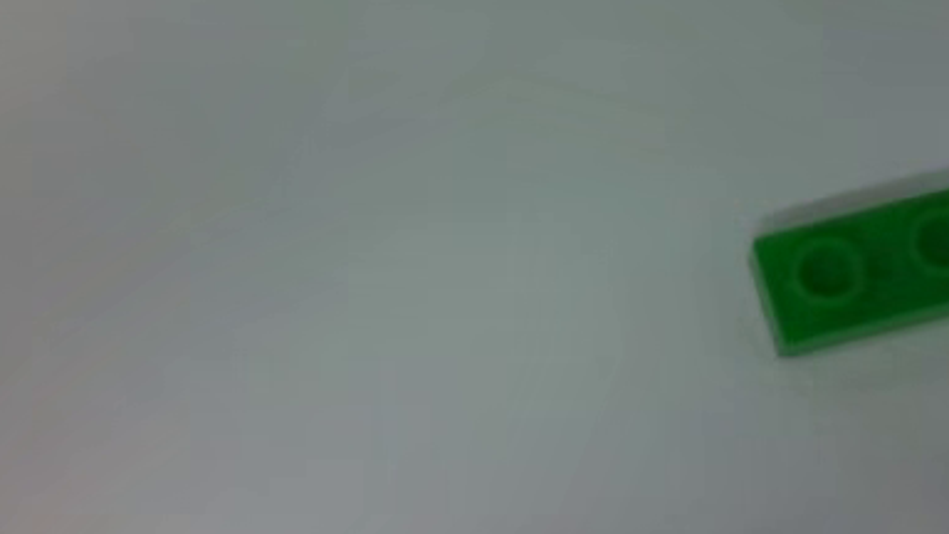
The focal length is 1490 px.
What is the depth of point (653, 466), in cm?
21.4
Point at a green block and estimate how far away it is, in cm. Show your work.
Position in the image: (915, 258)
Edge pixels: (865, 208), (896, 327)
Apparent size = sqrt((896 - 865)^2 + (327 - 208)^2) = 123 px
Actual size: about 1.8 cm
Depth = focal length * actual size / apparent size = 1490 * 1.8 / 123 = 21.8 cm
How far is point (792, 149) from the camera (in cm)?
22.6
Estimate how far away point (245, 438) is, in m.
0.22
